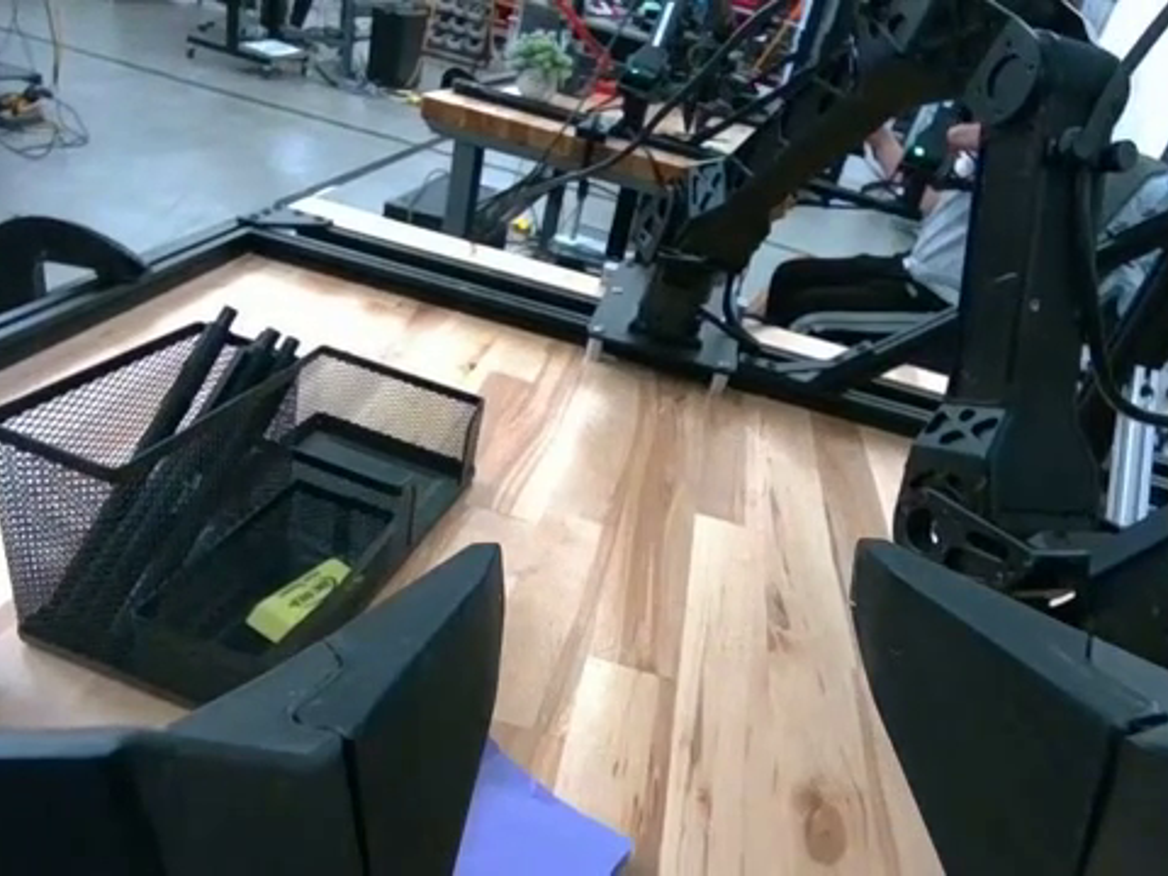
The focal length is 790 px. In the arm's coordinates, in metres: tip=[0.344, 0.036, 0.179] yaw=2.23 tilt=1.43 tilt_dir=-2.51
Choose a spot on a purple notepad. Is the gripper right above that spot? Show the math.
Purple notepad: at (531, 838)
Spot straight below the gripper: below the picture
Error right in the picture: about 0.002 m
Error up in the picture: about 0.099 m
Picture right, in the arm's axes = (cos(yaw), sin(yaw)) = (cos(2.23), sin(2.23)) = (-0.612, 0.790)
Picture up, in the arm's axes = (-sin(yaw), cos(yaw)) = (-0.790, -0.612)
Move = error right * picture right + error up * picture up = 0.002 * (-0.612, 0.790) + 0.099 * (-0.790, -0.612) = (-0.079, -0.059) m
Target = tip + move = (0.344, 0.036) + (-0.079, -0.059) = (0.265, -0.023) m
Length of the move = sqrt((-0.079)^2 + (-0.059)^2) = 0.099 m
Lined up (within 0.02 m)? 0.099 >= 0.02, so no
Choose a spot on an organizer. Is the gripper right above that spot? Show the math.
Organizer: at (300, 483)
Spot straight below the gripper: below the picture
Error right in the picture: about -0.132 m
Error up in the picture: about 0.233 m
Picture right, in the arm's axes = (cos(yaw), sin(yaw)) = (cos(2.23), sin(2.23)) = (-0.612, 0.790)
Picture up, in the arm's axes = (-sin(yaw), cos(yaw)) = (-0.790, -0.612)
Move = error right * picture right + error up * picture up = -0.132 * (-0.612, 0.790) + 0.233 * (-0.790, -0.612) = (-0.103, -0.247) m
Target = tip + move = (0.344, 0.036) + (-0.103, -0.247) = (0.241, -0.211) m
Length of the move = sqrt((-0.103)^2 + (-0.247)^2) = 0.268 m
Lined up (within 0.02 m)? 0.268 >= 0.02, so no
